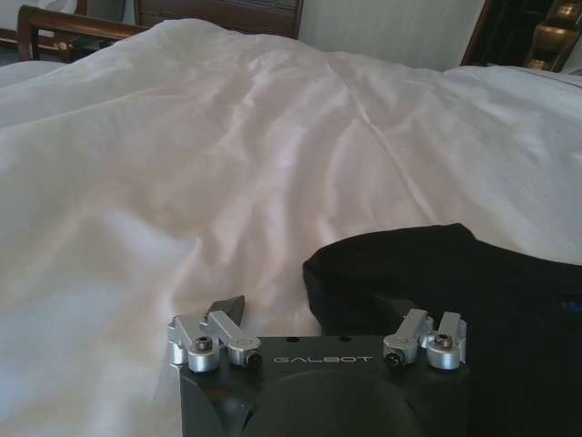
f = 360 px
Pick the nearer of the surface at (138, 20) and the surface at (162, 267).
surface at (162, 267)
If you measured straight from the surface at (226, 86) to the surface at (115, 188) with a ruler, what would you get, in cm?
38.1
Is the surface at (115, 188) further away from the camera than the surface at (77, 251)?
yes
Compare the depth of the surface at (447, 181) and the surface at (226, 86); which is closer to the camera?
surface at (447, 181)
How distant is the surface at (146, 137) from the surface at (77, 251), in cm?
19.4
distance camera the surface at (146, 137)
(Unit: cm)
38.1
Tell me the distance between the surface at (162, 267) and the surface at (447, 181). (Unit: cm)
33.6
